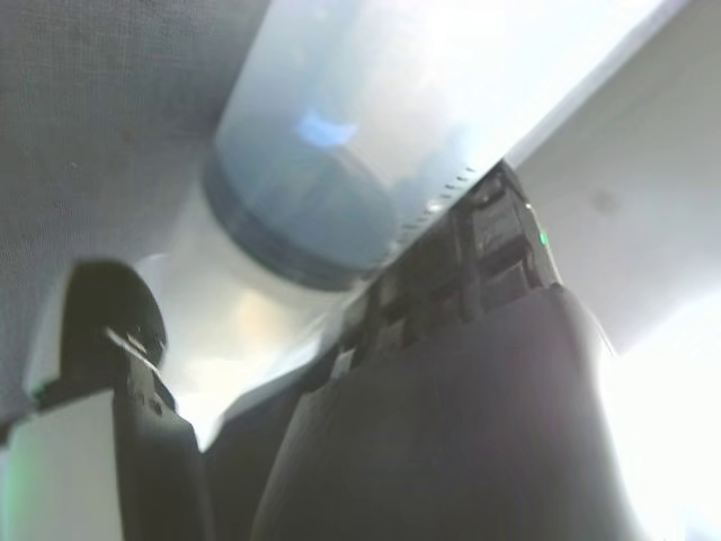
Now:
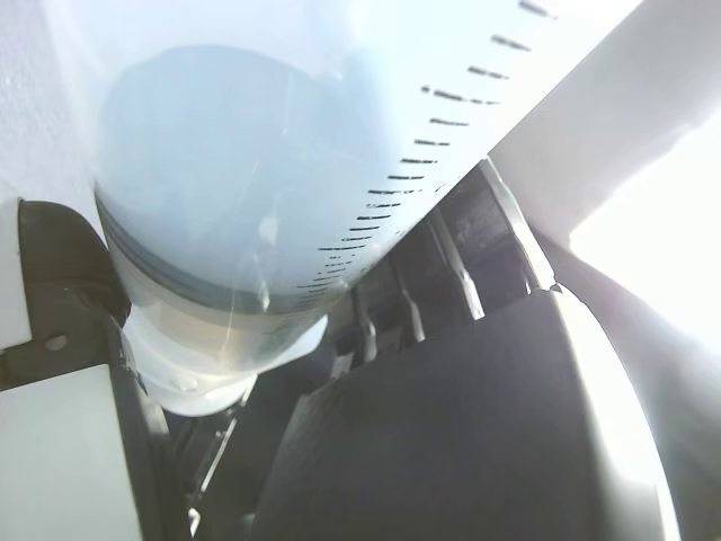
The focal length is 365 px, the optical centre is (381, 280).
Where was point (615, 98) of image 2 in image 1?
[628, 293]
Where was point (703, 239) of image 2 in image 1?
[701, 425]
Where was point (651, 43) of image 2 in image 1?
[660, 258]
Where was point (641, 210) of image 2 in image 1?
[647, 390]
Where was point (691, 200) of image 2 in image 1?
[690, 388]
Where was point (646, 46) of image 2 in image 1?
[656, 259]
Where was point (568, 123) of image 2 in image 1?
[586, 304]
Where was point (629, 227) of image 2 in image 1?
[635, 403]
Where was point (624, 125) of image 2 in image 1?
[635, 315]
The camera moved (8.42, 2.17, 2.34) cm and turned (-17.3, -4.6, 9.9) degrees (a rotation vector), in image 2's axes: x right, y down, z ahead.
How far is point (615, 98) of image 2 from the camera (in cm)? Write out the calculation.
In image 1: (628, 293)
Lens distortion: small
Corrected for the turn = (628, 293) rotated by (17.3, 4.6, -9.9) degrees = (677, 126)
Parallax in x = 677 - 615 = 62 px
Pixels from centre = 677 - 381 = 296 px
Depth = (focal length * move right - pixels from centre * move ahead) / parallax = (365 * 8.42 - 296 * 2.34) / 62 = (3073.3 - 692.64) / 62 = 2380.66 / 62 = 38.4 cm
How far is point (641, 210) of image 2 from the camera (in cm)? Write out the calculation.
In image 1: (647, 390)
Lens distortion: small
Corrected for the turn = (647, 390) rotated by (17.3, 4.6, -9.9) degrees = (693, 229)
Parallax in x = 693 - 641 = 52 px
Pixels from centre = 693 - 381 = 312 px
Depth = (focal length * move right - pixels from centre * move ahead) / parallax = (365 * 8.42 - 312 * 2.34) / 52 = (3073.3 - 730.08) / 52 = 2343.22 / 52 = 45.1 cm
